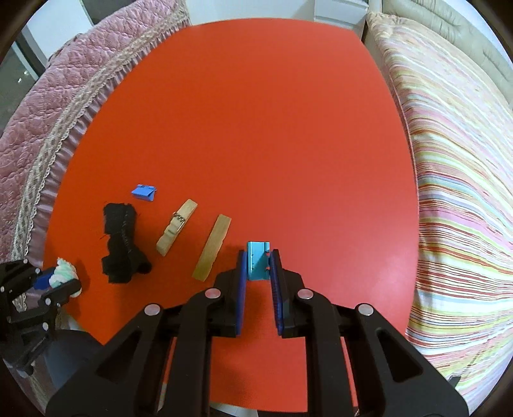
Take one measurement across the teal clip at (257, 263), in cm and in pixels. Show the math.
Physical size: about 2.5 cm
Endpoints: (257, 241), (258, 280)
Size in pixels = sqrt((258 - 257)^2 + (280 - 241)^2) = 39 px
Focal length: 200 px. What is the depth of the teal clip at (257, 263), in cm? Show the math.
Depth = focal length * physical size / size in pixels = 200 * 2.5 / 39 = 12.8 cm
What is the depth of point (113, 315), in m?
0.150
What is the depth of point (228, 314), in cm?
6.9
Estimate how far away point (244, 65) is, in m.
0.255
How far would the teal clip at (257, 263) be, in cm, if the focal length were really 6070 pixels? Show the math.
Depth = focal length * physical size / size in pixels = 6070 * 2.5 / 39 = 389.1 cm
